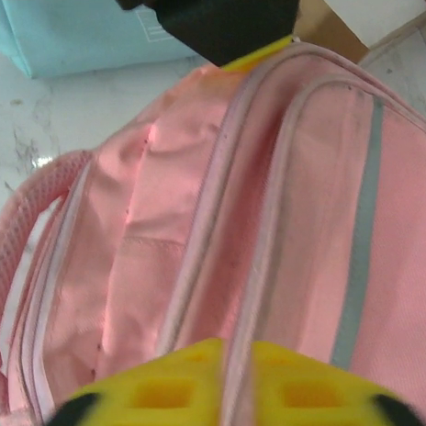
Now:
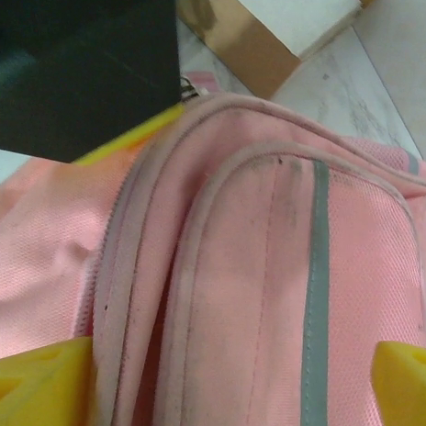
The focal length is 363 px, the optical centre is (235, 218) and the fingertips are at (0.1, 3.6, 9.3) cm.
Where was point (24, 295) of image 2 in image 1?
[182, 149]
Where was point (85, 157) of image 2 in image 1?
[228, 65]
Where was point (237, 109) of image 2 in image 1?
[318, 57]
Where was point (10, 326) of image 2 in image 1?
[175, 164]
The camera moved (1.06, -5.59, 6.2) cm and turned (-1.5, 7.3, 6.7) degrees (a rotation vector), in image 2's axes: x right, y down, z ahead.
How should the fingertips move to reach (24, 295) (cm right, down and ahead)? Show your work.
Same point in image 1: (182, 149)
Lens distortion: small
With the camera's turn undone = (182, 149) rotated by (1.5, -7.3, -6.7) degrees = (125, 147)
Shift in y = 147 - 295 = -148 px
Pixels from centre = 147 - 218 = -71 px
Depth = (focal length · move down - pixels from centre · move ahead) / shift = (363 · (-5.59) - (-71) · 6.2) / (-148) = (-2029.17 - (-440.2)) / (-148) = -1588.97 / (-148) = 10.7 cm
Right of the camera = (x - centre x) · depth / focal length = (24 - 235) · 10.7 / 363 = -6.2 cm
Down from the camera = (y - centre y) · depth / focal length = (295 - 218) · 10.7 / 363 = 2.3 cm
Offset = (right, down, depth) - fingertips = (-6.2, 2.3, 10.7) - (0.1, 3.6, 9.3) = (-6.3, -1.3, 1.4) cm
If I closed now, would that point be between the fingertips? no
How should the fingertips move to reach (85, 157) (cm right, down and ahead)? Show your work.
Same point in image 1: (228, 65)
Lens distortion: small
With the camera's turn undone = (228, 65) rotated by (1.5, -7.3, -6.7) degrees = (162, 56)
Shift in y = 56 - 157 = -101 px
Pixels from centre = 56 - 218 = -162 px
Depth = (focal length · move down - pixels from centre · move ahead) / shift = (363 · (-5.59) - (-162) · 6.2) / (-101) = (-2029.17 - (-1004.4)) / (-101) = -1024.77 / (-101) = 10.1 cm
Right of the camera = (x - centre x) · depth / focal length = (85 - 235) · 10.1 / 363 = -4.2 cm
Down from the camera = (y - centre y) · depth / focal length = (157 - 218) · 10.1 / 363 = -1.7 cm
Offset = (right, down, depth) - fingertips = (-4.2, -1.7, 10.1) - (0.1, 3.6, 9.3) = (-4.3, -5.3, 0.8) cm
If I closed now, would that point be between the fingertips? no
